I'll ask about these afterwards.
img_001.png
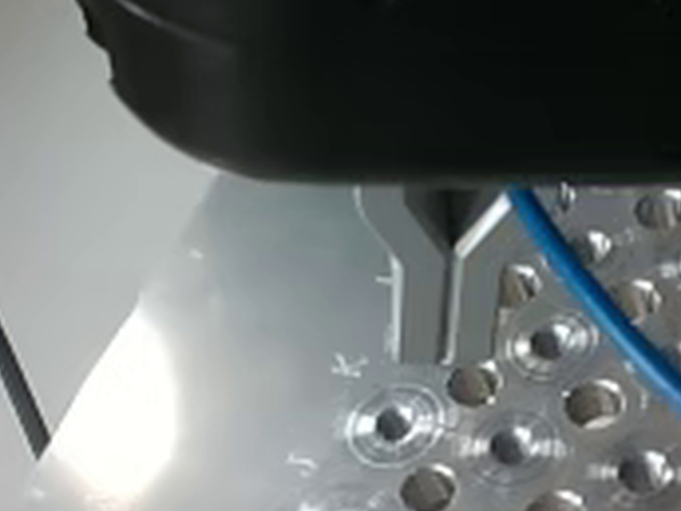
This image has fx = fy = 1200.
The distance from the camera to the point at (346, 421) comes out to 0.20m.
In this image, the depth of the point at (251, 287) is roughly 0.22m.
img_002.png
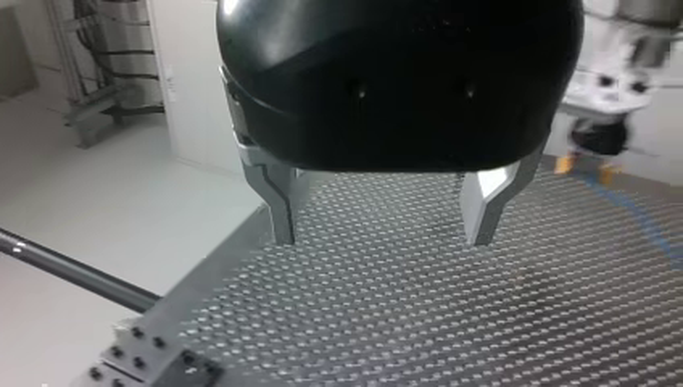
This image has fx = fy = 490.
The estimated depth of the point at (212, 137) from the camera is 1.98m.
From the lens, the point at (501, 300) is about 0.63m away.
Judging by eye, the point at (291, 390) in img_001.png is 0.20m from the camera.
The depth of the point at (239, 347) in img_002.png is 0.54m.
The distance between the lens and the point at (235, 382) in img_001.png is 0.21m.
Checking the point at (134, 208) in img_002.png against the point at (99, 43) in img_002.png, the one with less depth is the point at (134, 208) in img_002.png.
